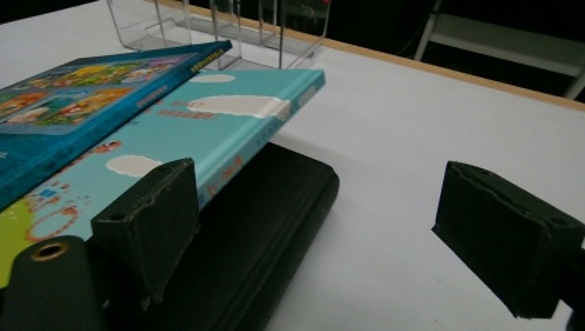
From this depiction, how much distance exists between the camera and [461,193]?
3.28 inches

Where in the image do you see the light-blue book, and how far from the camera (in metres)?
(207,138), 0.138 metres

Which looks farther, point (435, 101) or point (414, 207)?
point (435, 101)

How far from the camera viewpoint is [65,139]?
15.5cm

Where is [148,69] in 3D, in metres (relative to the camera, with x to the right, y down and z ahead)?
(-0.110, -0.073, 0.229)

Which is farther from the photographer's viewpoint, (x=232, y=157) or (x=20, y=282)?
(x=232, y=157)

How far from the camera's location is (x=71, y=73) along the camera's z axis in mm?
263

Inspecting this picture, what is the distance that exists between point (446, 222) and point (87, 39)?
0.498 m

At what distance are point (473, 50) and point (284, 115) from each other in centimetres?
182.4

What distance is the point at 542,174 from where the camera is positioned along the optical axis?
0.861 feet

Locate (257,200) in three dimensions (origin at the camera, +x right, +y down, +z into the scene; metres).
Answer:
(-0.020, 0.020, 0.174)

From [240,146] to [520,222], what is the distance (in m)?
0.105

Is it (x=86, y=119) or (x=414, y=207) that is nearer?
(x=86, y=119)

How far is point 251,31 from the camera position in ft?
1.491

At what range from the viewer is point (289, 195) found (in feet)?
0.584

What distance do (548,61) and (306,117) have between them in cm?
175.6

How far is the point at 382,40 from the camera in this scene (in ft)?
5.276

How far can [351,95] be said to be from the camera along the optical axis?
34.1 centimetres
